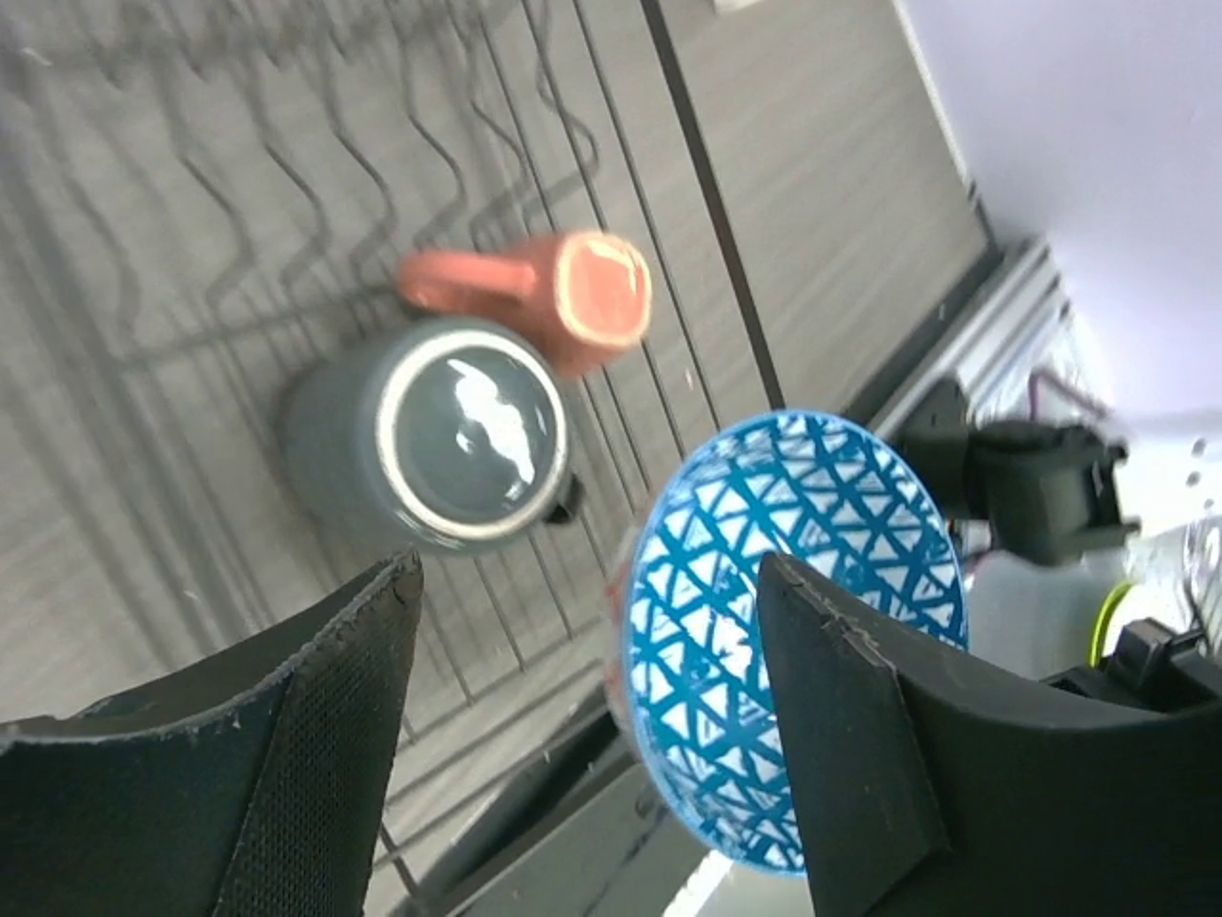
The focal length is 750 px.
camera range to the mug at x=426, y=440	0.246 meters
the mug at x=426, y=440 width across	0.076 meters
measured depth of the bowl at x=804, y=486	0.221 meters
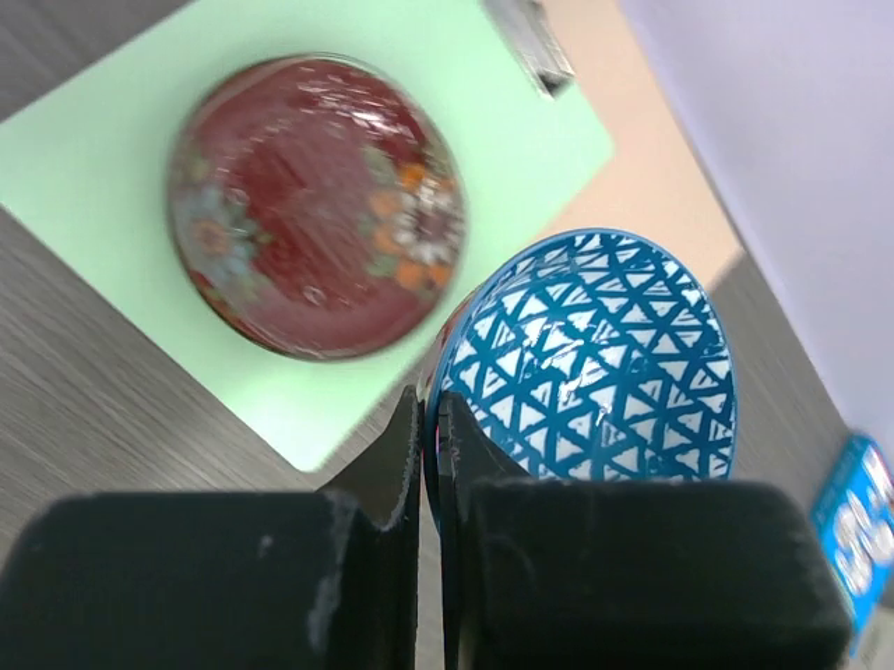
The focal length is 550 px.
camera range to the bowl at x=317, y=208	0.293 meters
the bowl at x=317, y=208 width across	0.157 meters
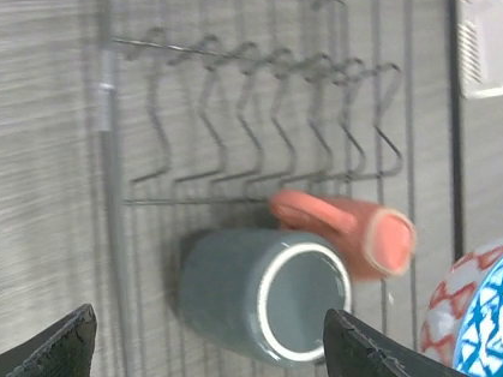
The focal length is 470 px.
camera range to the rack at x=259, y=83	0.388 meters
